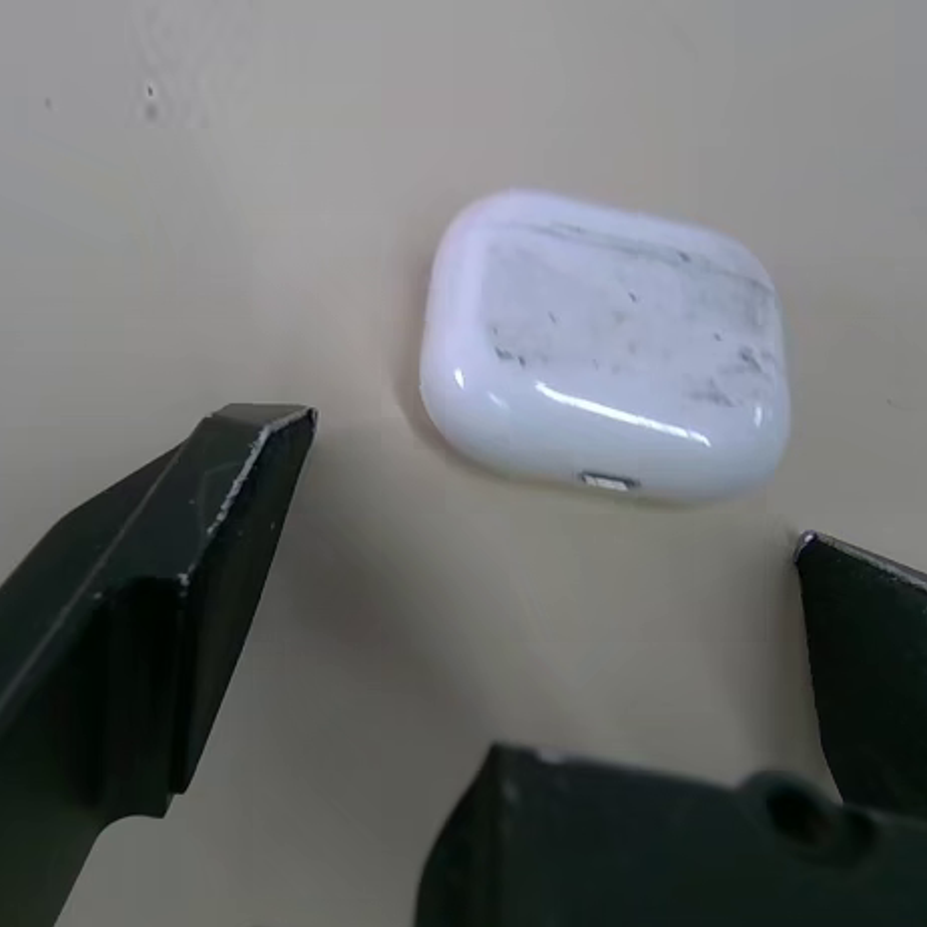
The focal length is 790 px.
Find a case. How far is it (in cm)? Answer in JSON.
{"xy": [604, 340], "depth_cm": 9.3}
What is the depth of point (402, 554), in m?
0.097
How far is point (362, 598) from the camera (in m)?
0.093
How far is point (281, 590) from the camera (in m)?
0.090
